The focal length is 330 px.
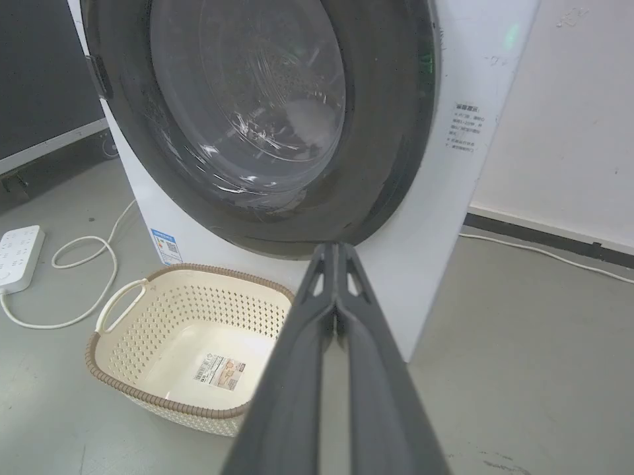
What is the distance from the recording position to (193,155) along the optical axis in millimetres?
519

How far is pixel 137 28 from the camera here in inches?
16.79

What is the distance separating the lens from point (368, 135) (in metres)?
0.332

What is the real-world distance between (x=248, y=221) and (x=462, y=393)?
0.496 meters

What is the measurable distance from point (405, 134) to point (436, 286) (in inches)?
9.70

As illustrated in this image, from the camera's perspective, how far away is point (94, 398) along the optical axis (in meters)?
0.575

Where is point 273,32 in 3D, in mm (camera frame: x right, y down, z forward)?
(-53, -248, 386)

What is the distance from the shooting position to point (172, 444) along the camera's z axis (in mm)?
519

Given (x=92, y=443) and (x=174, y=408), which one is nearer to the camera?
(x=174, y=408)

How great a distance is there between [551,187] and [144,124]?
3.016ft

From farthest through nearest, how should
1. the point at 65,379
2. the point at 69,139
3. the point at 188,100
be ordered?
the point at 69,139
the point at 65,379
the point at 188,100

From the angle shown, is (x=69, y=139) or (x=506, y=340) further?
(x=69, y=139)

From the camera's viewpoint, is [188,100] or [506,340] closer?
[188,100]

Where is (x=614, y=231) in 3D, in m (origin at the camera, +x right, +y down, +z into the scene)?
(0.765, -0.014, 0.787)

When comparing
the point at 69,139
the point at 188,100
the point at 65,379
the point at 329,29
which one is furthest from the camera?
the point at 69,139

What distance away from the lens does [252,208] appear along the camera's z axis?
1.579 feet

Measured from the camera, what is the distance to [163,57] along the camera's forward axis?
463 millimetres

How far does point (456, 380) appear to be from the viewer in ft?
1.987

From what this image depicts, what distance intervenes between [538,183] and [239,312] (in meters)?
0.800

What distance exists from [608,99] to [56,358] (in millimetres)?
1262

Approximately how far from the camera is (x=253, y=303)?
2.066 ft

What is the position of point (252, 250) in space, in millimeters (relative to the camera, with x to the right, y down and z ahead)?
(-105, 21, 528)

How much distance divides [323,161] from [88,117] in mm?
1104
